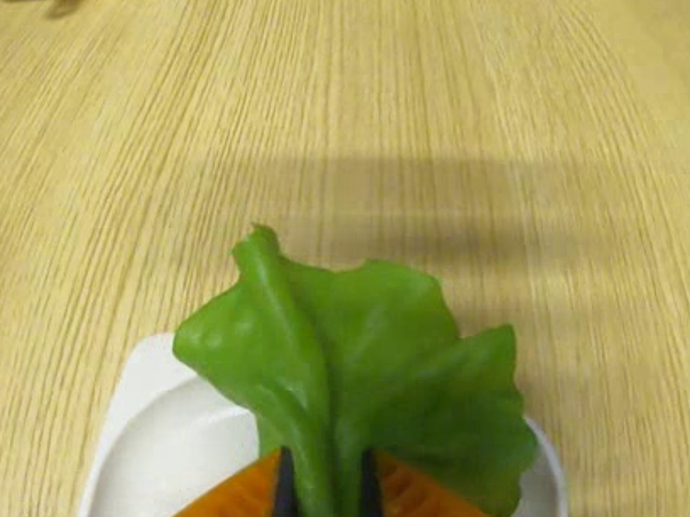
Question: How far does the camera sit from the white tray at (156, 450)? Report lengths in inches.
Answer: 6.0

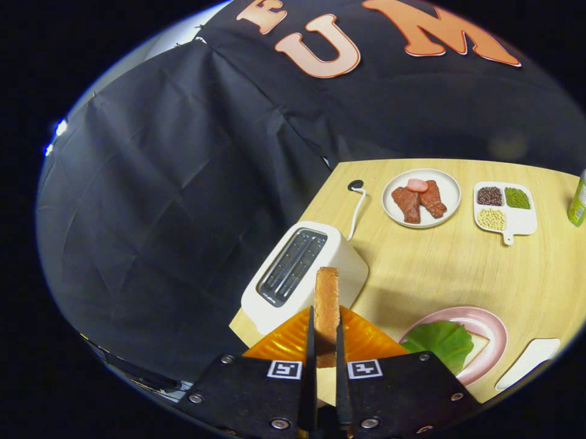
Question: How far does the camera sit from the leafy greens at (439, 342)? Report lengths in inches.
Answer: 7.2

